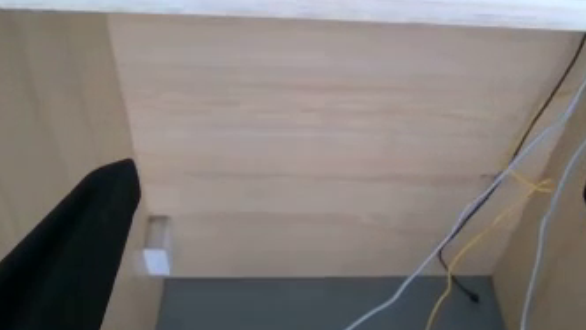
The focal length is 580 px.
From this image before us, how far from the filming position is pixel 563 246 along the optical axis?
99.6 cm

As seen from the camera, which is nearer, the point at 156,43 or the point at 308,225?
the point at 156,43

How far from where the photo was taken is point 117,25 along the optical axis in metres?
0.864

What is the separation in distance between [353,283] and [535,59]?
0.609 meters

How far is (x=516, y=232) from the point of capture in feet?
3.857

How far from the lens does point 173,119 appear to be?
0.975m

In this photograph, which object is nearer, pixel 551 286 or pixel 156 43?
pixel 156 43

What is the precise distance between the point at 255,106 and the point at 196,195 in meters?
0.233

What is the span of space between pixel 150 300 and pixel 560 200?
30.50 inches

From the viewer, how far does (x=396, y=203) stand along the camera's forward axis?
1128 millimetres

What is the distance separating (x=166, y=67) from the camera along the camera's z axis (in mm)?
906

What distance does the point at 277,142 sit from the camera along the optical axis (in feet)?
3.329

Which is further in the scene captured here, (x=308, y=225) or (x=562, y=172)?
(x=308, y=225)

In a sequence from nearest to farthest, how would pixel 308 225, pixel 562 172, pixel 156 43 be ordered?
1. pixel 156 43
2. pixel 562 172
3. pixel 308 225

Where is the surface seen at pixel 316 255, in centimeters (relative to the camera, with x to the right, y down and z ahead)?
(5.2, 18.9, 123.2)

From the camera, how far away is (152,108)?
96.0 cm

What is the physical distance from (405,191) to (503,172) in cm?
18.1

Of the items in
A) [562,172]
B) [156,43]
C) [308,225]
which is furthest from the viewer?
[308,225]

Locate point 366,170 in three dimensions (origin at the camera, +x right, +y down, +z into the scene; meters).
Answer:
(0.133, 0.011, 1.064)

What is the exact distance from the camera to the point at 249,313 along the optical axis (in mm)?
1227

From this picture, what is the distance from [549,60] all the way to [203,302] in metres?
0.806

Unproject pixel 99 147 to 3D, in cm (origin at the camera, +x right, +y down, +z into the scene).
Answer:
(-25.7, -2.2, 81.5)

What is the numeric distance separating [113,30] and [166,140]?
0.210 metres
